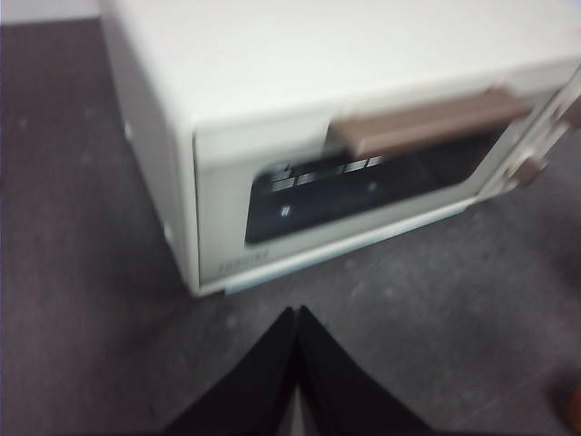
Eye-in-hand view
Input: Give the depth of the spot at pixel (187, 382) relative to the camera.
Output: 306mm.
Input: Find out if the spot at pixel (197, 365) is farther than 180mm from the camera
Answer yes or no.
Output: Yes.
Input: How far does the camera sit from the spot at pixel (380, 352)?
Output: 345mm.
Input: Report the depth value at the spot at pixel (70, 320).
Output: 320mm.
